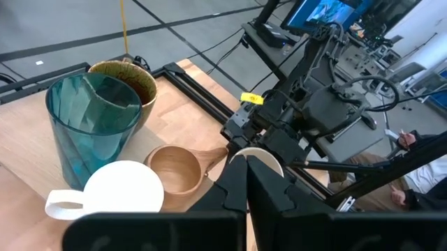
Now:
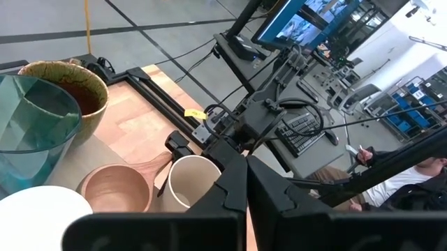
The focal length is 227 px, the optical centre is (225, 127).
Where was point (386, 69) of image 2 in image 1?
[432, 44]
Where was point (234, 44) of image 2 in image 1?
[263, 33]
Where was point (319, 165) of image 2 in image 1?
[356, 150]
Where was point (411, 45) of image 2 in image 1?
out of view
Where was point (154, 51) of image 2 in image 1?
[182, 46]
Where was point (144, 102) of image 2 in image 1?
[181, 94]
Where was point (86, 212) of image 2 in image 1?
[152, 186]
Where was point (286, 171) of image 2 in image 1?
[321, 156]
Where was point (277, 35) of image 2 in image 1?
[307, 19]
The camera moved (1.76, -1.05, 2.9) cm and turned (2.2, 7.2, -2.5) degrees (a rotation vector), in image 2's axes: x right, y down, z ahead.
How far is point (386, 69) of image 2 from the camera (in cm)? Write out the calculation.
In image 1: (432, 44)
Lens distortion: small
Corrected for the turn = (432, 44) rotated by (-2.2, -7.2, 2.5) degrees = (386, 69)
Disparity in x = 386 − 386 = 0 px, too small to triangulate
Estimated depth ≈ 458.0 cm
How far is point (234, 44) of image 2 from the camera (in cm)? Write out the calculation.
In image 1: (263, 33)
Lens distortion: small
Corrected for the turn = (263, 33) rotated by (-2.2, -7.2, 2.5) degrees = (238, 45)
Disparity in x = 238 − 234 = 4 px, too small to triangulate
Estimated depth ≈ 114.7 cm
